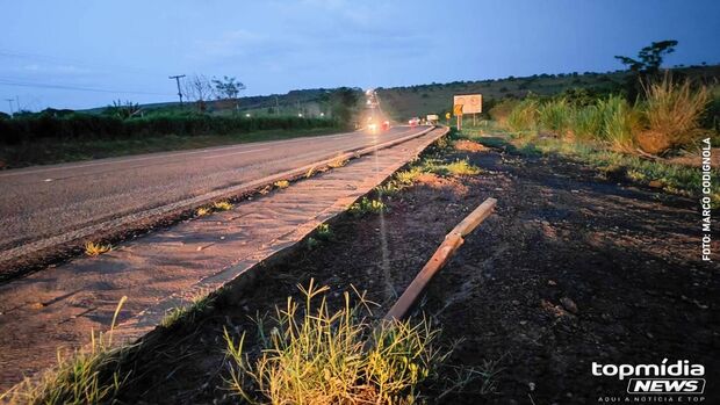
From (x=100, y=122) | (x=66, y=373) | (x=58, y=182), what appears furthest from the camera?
(x=100, y=122)

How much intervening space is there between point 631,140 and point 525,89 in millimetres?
65862

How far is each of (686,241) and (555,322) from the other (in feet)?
6.16

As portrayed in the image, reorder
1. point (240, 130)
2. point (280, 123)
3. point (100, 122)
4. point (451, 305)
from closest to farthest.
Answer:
1. point (451, 305)
2. point (100, 122)
3. point (240, 130)
4. point (280, 123)

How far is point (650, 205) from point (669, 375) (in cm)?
348

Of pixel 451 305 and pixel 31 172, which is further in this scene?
pixel 31 172

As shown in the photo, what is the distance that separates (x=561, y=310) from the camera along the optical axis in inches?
75.9

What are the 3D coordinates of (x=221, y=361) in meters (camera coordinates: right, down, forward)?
(-0.58, 0.66, 1.62)

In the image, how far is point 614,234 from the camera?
10.1 ft

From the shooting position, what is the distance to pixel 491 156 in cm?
997

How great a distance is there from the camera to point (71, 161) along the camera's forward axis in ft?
40.8

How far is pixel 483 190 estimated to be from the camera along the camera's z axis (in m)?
4.91

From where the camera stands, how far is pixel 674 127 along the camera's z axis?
6992mm

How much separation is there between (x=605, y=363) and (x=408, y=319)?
80 cm

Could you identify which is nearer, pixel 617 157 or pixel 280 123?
pixel 617 157

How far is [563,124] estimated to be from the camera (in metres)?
13.6

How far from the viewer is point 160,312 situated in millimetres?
1835

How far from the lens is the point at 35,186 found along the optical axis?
255 inches

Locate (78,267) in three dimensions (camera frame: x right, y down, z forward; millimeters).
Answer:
(-1854, 428, 2570)

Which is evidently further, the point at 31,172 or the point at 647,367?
the point at 31,172

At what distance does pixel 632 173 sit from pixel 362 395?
6831mm

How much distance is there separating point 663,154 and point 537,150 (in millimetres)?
3797

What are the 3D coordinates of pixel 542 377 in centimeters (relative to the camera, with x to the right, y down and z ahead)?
(69, 66, 147)
